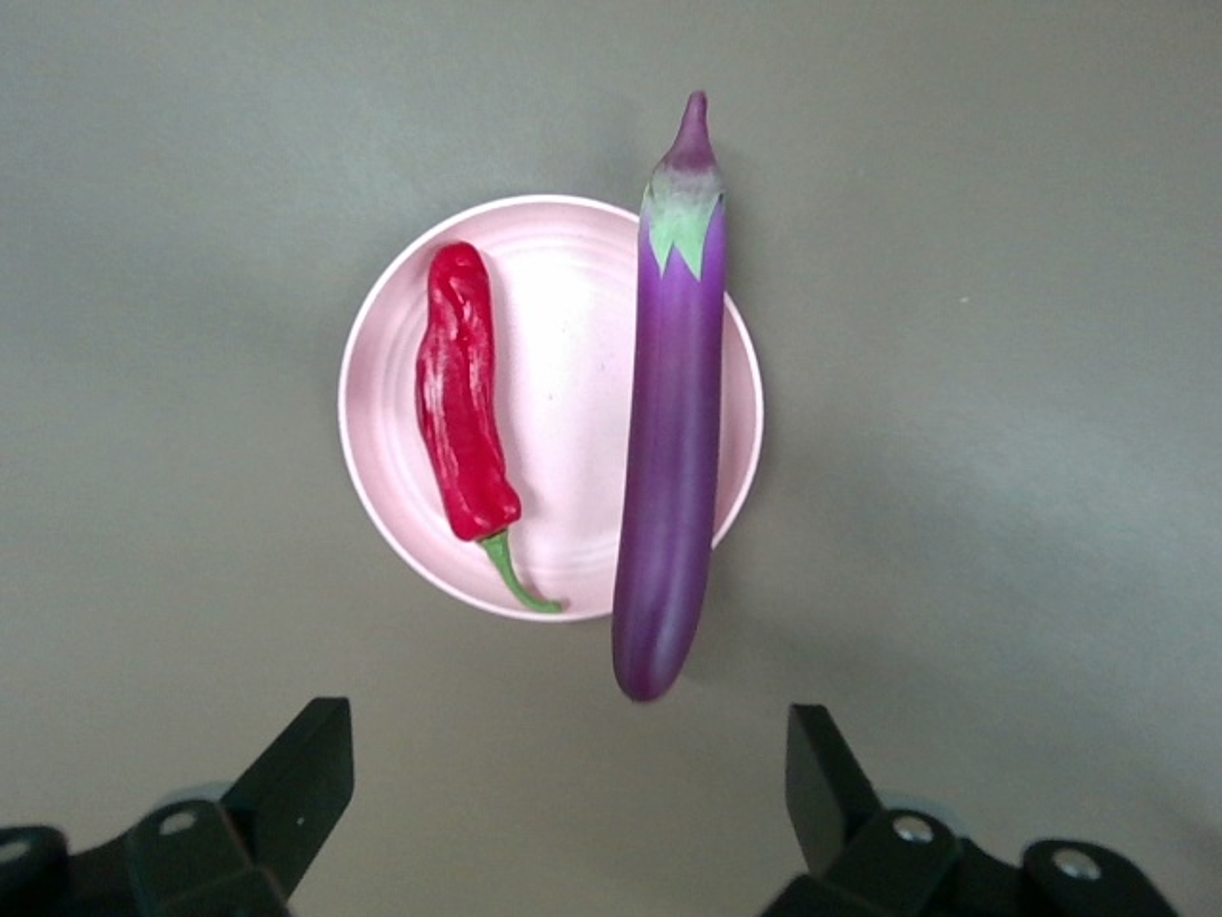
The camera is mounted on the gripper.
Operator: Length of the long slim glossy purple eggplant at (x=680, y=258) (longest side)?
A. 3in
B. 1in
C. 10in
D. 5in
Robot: C.
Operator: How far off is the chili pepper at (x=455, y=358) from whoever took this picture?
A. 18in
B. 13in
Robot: B.
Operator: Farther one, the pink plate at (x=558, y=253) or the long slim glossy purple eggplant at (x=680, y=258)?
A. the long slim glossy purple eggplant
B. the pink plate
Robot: B.
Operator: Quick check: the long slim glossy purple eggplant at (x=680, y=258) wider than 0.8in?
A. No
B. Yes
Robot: B.
